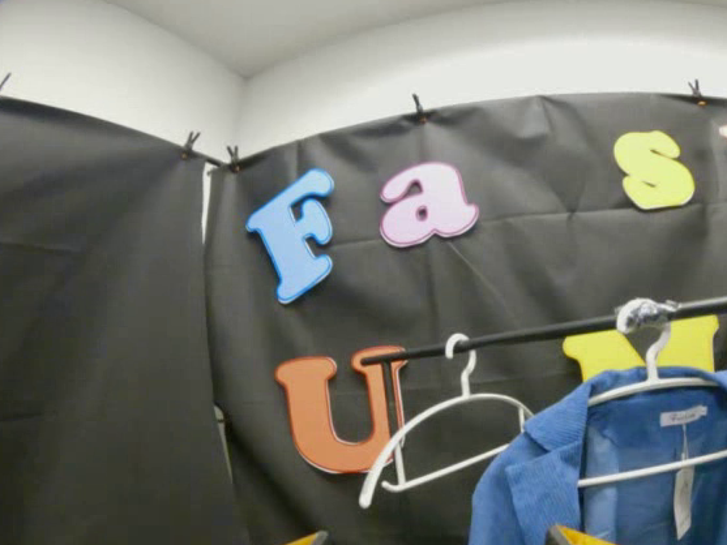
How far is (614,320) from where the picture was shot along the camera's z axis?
1.157 feet

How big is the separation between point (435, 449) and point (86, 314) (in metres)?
0.798

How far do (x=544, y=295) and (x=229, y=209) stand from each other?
83.0cm

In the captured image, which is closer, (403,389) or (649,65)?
(403,389)

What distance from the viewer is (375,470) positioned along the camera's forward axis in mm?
371

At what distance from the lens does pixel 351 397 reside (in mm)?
857

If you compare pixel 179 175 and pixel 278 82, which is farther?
pixel 278 82

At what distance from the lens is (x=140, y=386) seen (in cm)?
76.4

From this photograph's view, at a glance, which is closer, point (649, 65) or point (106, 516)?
point (106, 516)

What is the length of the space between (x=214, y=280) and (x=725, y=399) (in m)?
1.045

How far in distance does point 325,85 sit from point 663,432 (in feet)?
6.180

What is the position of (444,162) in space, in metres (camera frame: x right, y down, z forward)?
(0.179, -0.304, 0.955)

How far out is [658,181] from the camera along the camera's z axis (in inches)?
29.58

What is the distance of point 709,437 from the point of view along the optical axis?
0.897ft

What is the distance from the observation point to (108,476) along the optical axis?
616mm

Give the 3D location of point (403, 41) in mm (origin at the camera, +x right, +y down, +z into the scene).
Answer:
(118, -1253, 1681)

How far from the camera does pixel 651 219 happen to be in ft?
2.419

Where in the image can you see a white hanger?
(655,353)
